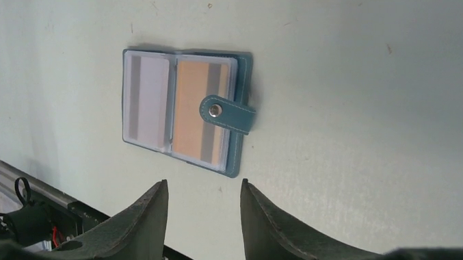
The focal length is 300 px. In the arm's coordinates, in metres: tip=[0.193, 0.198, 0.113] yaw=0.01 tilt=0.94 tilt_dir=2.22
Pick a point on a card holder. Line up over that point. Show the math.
Card holder: pixel (188, 117)
Spot straight below the gripper: (288, 158)
Offset right in the image: about -0.093 m
Offset up in the image: about 0.028 m
Image right, in the arm's axes = (cos(yaw), sin(yaw)) = (cos(0.01), sin(0.01)) = (1.000, 0.010)
Image up, in the arm's axes = (-sin(yaw), cos(yaw)) = (-0.010, 1.000)
Move = offset right * image right + offset up * image up = -0.093 * (1.000, 0.010) + 0.028 * (-0.010, 1.000) = (-0.093, 0.027) m
Goal = tip + move = (0.193, 0.198) + (-0.093, 0.027) = (0.100, 0.225) m
Distance to move = sqrt((-0.093)^2 + 0.027^2) = 0.097 m
Lined up to begin with (within 0.02 m)? 0.097 >= 0.02, so no
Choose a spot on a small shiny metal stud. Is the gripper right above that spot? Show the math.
Small shiny metal stud: pixel (215, 111)
Spot straight below the gripper: (288, 158)
Offset right in the image: about -0.047 m
Offset up in the image: about 0.035 m
Image right, in the arm's axes = (cos(yaw), sin(yaw)) = (cos(0.01), sin(0.01)) = (1.000, 0.010)
Image up, in the arm's axes = (-sin(yaw), cos(yaw)) = (-0.010, 1.000)
Move = offset right * image right + offset up * image up = -0.047 * (1.000, 0.010) + 0.035 * (-0.010, 1.000) = (-0.047, 0.035) m
Goal = tip + move = (0.193, 0.198) + (-0.047, 0.035) = (0.146, 0.233) m
Distance to move = sqrt((-0.047)^2 + 0.035^2) = 0.059 m
Lined up (within 0.02 m)? 0.059 >= 0.02, so no
